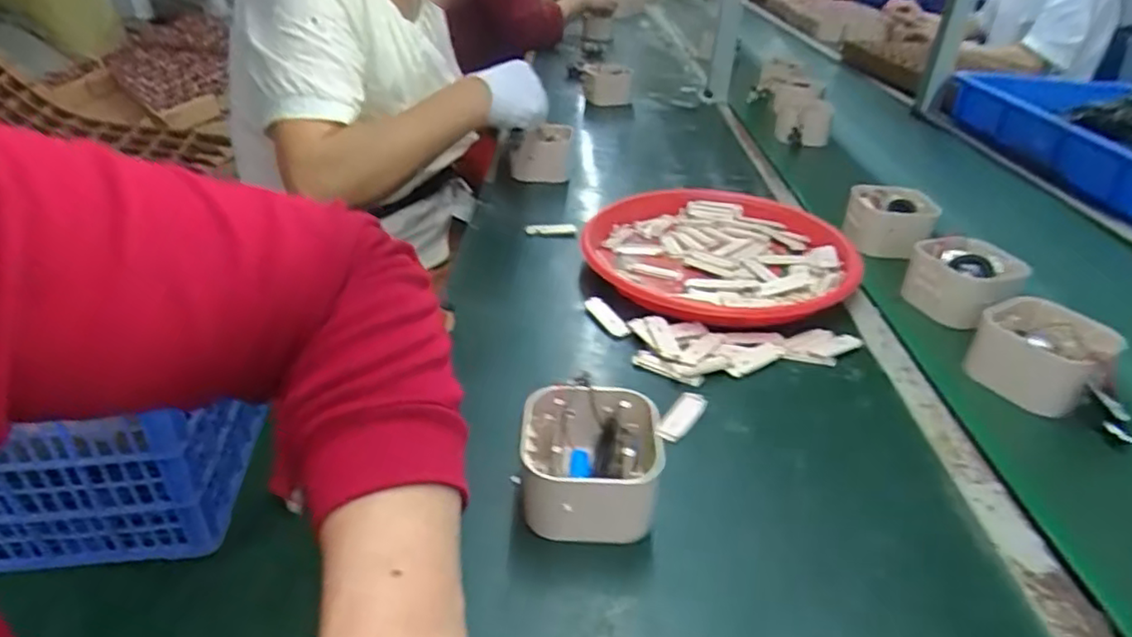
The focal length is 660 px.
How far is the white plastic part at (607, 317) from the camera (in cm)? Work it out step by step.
Opposite edges: (588, 298), (625, 337)
True size ≈ 5.3 cm
Size in the image = √((625 − 588)² + (337 − 298)²) = 54 px
Depth = focal length × true size / size in the image = 660 × 5.3 / 54 = 64.8 cm
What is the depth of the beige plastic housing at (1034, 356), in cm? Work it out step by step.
Opposite edges: (979, 319), (1102, 380)
True size ≈ 12.0 cm
Size in the image = √((1102 − 979)² + (380 − 319)²) = 137 px
Depth = focal length × true size / size in the image = 660 × 12.0 / 137 = 57.8 cm
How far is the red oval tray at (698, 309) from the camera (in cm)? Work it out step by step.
Opposite edges: (579, 235), (862, 277)
True size ≈ 32.2 cm
Size in the image = √((862 − 579)² + (277 − 235)²) = 286 px
Depth = focal length × true size / size in the image = 660 × 32.2 / 286 = 74.3 cm
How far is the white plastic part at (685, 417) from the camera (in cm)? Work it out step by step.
Opposite edges: (701, 394), (663, 439)
True size ≈ 4.7 cm
Size in the image = √((701 − 663)² + (439 − 394)²) = 59 px
Depth = focal length × true size / size in the image = 660 × 4.7 / 59 = 52.6 cm
